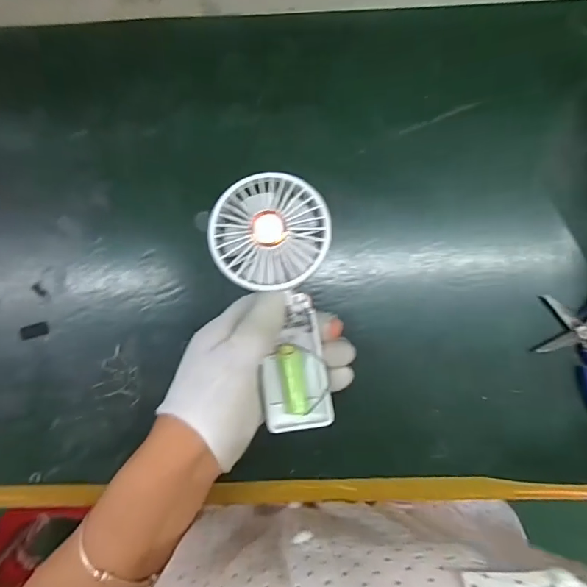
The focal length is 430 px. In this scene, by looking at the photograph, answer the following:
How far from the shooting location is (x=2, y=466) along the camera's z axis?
34.5cm

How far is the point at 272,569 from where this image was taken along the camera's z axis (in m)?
0.247

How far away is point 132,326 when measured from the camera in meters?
0.354

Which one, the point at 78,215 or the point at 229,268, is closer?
the point at 229,268

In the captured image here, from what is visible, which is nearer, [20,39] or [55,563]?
[55,563]

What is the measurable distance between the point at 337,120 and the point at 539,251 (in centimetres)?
19.9

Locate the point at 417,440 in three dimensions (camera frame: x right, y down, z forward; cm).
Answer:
(9.6, 11.5, 35.9)

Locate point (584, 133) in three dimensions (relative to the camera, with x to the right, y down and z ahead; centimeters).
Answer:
(23.9, -13.4, 36.5)

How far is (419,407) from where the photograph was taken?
362 mm

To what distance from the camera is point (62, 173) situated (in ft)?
1.144

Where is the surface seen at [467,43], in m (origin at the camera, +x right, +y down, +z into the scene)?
(0.147, -0.214, 0.362)

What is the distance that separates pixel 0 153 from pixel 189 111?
0.164 meters

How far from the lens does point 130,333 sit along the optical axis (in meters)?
0.353

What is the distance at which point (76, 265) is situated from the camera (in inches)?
13.84

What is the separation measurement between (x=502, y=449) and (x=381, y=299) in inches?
5.75

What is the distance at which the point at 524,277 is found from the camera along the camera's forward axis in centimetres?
36.5

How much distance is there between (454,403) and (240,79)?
0.316 meters

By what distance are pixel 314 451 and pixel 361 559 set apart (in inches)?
4.49

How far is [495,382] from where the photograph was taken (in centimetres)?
36.0

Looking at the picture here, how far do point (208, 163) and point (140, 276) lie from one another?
11.3 centimetres

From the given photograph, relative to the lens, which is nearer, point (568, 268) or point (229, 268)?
point (229, 268)
